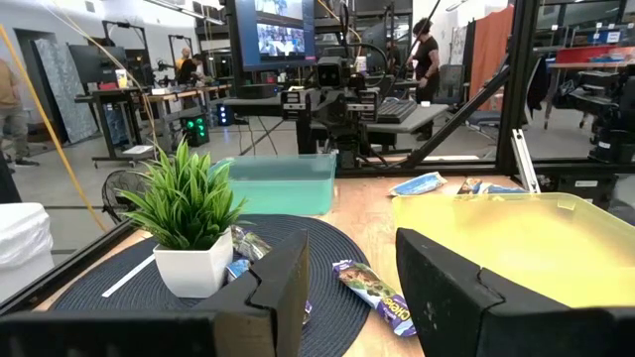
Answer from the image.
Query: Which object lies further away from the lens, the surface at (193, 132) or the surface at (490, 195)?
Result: surface at (193, 132)
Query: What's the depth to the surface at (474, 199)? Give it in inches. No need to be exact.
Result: 19
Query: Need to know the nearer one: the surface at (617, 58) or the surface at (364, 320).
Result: surface at (364, 320)
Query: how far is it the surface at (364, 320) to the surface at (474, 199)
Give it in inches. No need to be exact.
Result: 10
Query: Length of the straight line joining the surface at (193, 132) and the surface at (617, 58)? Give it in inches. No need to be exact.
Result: 195
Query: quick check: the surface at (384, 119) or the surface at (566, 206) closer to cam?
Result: surface at (566, 206)
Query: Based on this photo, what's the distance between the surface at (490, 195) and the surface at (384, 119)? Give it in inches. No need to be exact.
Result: 27
